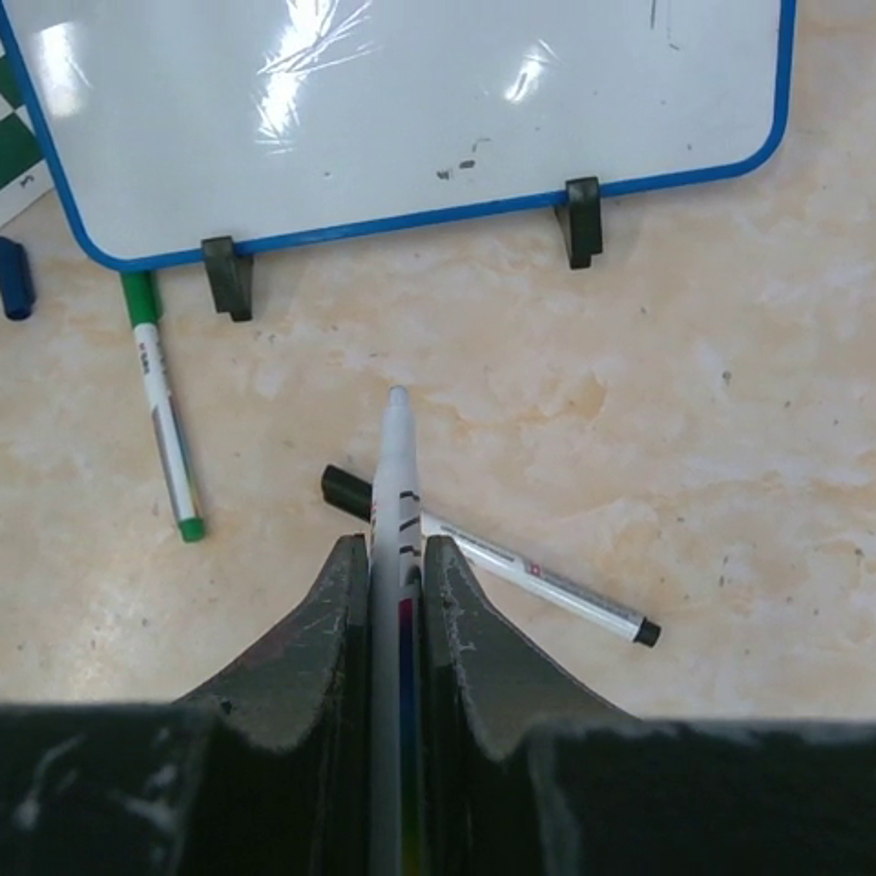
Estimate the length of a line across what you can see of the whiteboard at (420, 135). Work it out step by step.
Physical size ≈ 30.1 cm
Edge pixels: (39, 135), (780, 135)
Size in pixels = 780 - 39 = 741 px
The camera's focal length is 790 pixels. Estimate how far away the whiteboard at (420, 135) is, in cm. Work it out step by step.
Depth = focal length * physical size / size in pixels = 790 * 30.1 / 741 = 32.1 cm
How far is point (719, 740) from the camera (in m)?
0.034
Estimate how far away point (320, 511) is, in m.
0.322
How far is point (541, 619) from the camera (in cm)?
30.0
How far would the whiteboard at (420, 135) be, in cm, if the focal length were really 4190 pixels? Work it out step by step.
Depth = focal length * physical size / size in pixels = 4190 * 30.1 / 741 = 170.2 cm
